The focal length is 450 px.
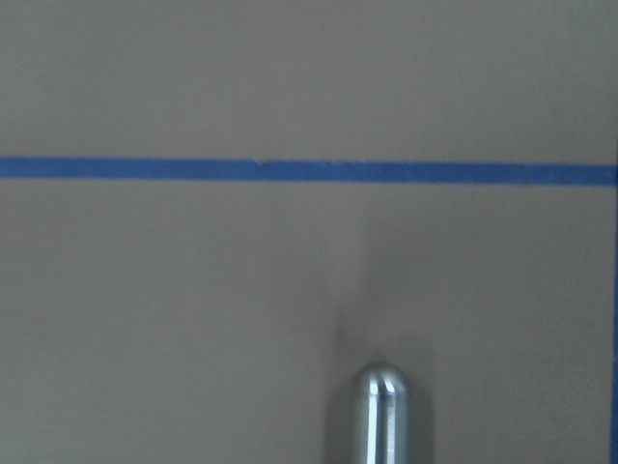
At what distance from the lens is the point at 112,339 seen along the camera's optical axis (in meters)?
0.21

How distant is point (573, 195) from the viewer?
0.697 feet

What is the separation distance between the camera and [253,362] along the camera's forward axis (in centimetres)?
21.1

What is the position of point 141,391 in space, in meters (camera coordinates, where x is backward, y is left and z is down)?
(-0.211, 0.079, 0.073)

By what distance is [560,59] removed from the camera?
21.4 centimetres

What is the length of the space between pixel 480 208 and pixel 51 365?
21.5cm

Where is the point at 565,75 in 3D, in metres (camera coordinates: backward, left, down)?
(-0.213, -0.122, -0.076)

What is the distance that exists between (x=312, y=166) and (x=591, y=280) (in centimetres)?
14.3

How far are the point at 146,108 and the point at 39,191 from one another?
64mm

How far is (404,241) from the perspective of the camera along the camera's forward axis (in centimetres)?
21.1

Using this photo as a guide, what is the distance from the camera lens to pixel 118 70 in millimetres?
212

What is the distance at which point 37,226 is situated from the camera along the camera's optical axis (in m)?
0.21

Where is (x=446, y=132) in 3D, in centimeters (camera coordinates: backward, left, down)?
(-21.2, -6.5, -4.8)

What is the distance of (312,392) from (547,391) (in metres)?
0.11

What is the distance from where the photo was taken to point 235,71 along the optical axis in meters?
0.21

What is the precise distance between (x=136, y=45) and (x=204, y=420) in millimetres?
179

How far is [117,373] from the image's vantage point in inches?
8.30

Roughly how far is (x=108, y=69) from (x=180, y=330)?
0.13 metres
